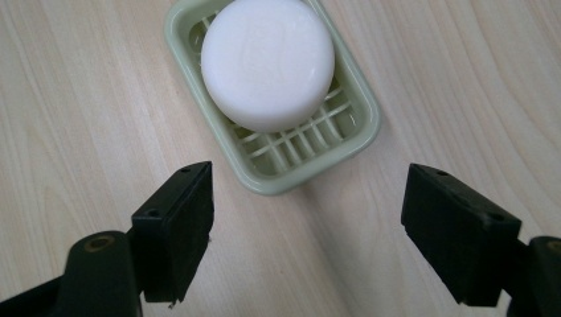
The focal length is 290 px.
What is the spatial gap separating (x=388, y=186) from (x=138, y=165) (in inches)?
6.28

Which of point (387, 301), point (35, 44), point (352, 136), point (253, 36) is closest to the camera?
point (253, 36)

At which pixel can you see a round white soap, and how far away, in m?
(266, 62), 0.130 m

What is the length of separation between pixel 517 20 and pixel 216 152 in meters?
0.209

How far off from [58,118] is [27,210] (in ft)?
0.208

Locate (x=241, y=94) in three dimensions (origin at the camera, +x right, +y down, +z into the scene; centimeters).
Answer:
(-1.7, -2.9, 13.0)

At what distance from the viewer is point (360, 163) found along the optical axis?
7.07 inches

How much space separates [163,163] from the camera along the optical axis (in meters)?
0.185

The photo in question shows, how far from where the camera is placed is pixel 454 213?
0.072m

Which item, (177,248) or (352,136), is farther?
(352,136)

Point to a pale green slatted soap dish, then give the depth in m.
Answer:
[338, 151], 0.148 m

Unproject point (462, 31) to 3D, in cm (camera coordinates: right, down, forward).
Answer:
(11.7, -8.1, 18.2)

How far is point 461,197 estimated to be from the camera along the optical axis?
0.072m

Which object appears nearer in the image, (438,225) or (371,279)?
(438,225)

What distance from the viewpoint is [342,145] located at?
14.9 cm

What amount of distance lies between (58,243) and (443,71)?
10.61 inches

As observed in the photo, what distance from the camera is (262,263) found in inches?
7.00

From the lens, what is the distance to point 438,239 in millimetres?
79

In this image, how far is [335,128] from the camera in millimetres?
165
